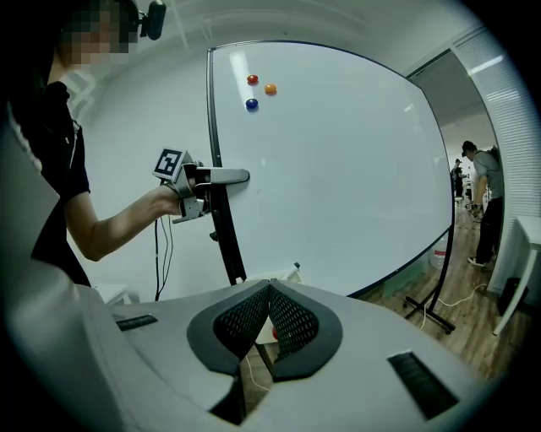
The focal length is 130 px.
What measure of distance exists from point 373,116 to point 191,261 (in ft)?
4.080

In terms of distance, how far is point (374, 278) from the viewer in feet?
1.025

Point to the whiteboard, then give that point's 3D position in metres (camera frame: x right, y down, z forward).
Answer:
(338, 168), at (0.166, -0.116, 0.284)

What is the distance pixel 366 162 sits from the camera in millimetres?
290

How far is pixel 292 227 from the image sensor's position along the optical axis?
0.934 ft

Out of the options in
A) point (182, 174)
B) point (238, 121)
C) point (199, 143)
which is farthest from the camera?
point (199, 143)

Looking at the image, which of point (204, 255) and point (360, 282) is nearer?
point (360, 282)

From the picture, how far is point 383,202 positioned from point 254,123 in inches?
16.09

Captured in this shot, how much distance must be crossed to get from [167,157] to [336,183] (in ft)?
1.221

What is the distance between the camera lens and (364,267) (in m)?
0.308

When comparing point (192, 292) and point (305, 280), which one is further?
point (192, 292)

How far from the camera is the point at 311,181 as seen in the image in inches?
11.04

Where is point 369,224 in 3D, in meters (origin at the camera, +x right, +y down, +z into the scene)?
(0.272, 0.024, 0.302)

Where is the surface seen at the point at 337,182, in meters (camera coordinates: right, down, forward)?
(0.162, -0.080, 0.287)

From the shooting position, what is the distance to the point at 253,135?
0.859 feet

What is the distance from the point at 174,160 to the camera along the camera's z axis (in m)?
0.200

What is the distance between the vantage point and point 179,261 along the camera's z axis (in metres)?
0.802

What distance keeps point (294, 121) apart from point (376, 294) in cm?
162.0
